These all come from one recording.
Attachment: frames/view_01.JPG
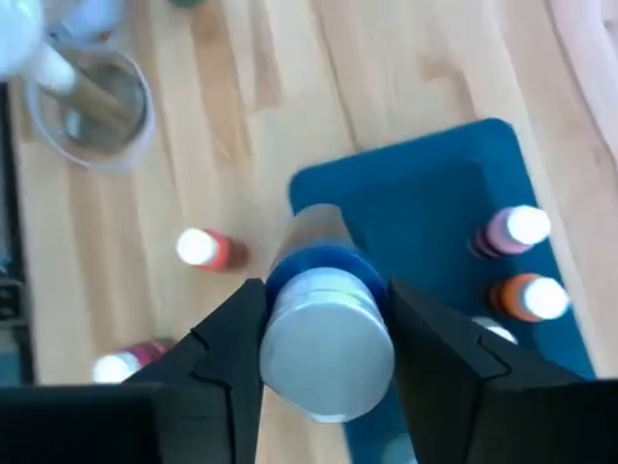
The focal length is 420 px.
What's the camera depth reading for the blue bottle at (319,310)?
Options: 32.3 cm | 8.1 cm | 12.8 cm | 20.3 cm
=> 8.1 cm
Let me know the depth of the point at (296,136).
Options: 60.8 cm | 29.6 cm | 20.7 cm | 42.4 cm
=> 42.4 cm
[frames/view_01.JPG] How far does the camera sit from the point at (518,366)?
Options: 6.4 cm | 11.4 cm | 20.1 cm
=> 6.4 cm
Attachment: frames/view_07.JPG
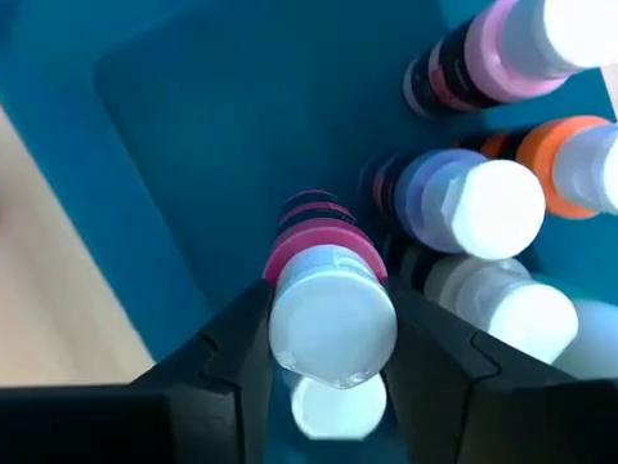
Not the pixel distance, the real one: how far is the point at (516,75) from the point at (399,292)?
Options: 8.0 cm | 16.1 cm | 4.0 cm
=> 8.0 cm
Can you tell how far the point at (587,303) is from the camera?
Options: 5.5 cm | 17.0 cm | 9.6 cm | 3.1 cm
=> 17.0 cm
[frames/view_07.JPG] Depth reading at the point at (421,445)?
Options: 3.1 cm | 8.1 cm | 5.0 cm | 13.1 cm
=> 8.1 cm
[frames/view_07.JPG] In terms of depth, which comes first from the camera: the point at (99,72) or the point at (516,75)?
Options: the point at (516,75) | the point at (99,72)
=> the point at (516,75)
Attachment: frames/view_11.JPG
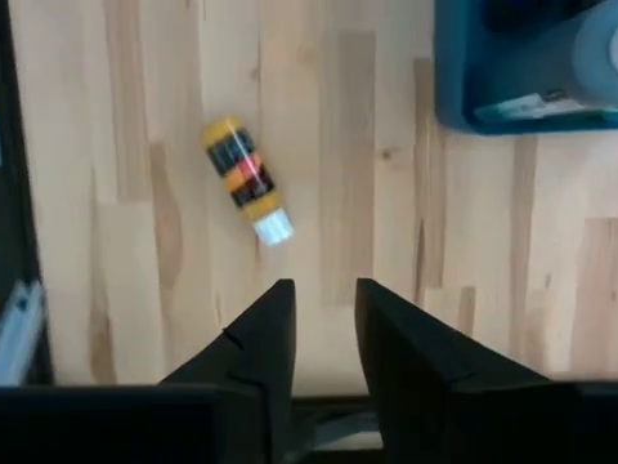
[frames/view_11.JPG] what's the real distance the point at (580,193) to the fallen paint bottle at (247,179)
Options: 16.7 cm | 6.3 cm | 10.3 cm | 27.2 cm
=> 27.2 cm
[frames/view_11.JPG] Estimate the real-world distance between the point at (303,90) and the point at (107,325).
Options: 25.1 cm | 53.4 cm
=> 25.1 cm
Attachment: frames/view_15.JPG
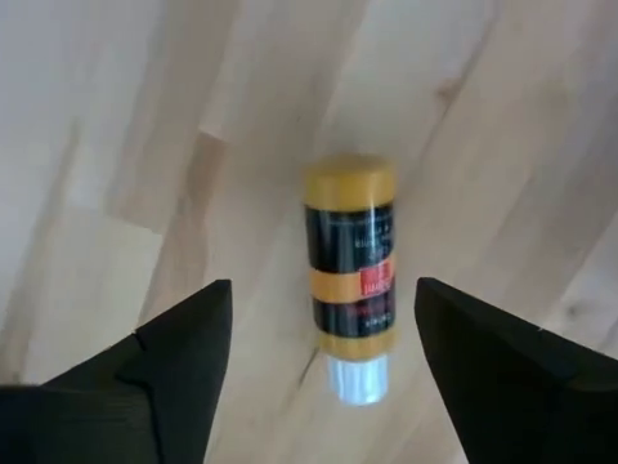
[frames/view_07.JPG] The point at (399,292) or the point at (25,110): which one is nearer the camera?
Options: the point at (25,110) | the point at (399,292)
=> the point at (399,292)
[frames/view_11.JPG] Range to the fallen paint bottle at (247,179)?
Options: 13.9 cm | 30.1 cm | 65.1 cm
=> 30.1 cm
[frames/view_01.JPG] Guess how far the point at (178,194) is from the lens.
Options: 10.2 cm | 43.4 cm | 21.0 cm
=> 43.4 cm
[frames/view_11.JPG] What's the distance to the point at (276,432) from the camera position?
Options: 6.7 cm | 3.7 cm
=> 6.7 cm
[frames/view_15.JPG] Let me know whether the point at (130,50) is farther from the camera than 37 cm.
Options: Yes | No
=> No
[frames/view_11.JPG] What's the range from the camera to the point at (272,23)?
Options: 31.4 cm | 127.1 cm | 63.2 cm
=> 31.4 cm
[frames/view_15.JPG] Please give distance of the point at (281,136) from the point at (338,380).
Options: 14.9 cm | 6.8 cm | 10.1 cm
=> 10.1 cm
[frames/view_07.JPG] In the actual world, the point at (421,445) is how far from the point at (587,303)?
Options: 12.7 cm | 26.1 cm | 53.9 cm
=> 12.7 cm
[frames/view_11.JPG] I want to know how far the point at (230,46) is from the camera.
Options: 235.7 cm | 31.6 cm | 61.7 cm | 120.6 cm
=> 31.6 cm
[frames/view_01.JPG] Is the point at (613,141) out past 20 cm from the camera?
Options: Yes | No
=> Yes
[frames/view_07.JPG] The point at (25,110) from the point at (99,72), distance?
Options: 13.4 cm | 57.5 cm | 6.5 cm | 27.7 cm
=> 6.5 cm
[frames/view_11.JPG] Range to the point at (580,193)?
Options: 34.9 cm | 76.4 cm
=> 34.9 cm
